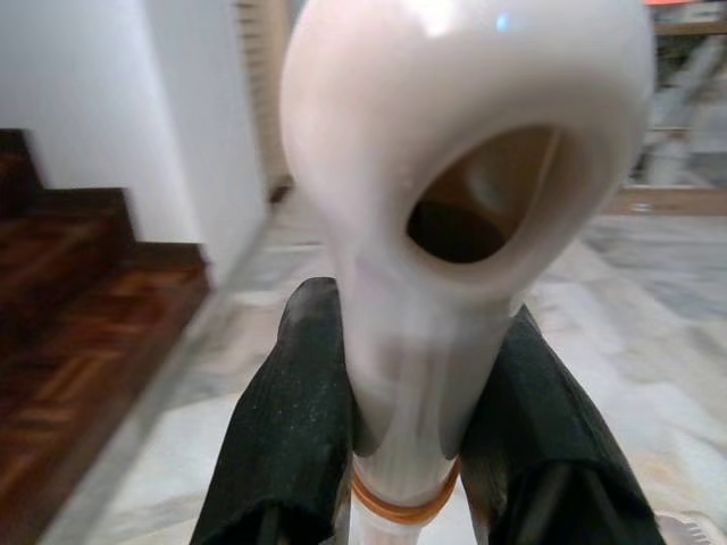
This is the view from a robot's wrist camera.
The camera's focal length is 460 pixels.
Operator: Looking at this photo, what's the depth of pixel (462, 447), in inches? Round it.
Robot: 3 in
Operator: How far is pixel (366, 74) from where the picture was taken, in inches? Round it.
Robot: 2 in
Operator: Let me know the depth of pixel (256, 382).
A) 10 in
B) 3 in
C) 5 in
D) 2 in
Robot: B
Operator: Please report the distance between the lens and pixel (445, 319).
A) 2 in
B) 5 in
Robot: A
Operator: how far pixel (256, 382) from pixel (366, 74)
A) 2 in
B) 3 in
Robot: A
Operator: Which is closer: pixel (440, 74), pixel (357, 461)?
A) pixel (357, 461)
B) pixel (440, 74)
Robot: B
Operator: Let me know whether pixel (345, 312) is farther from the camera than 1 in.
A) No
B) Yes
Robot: B
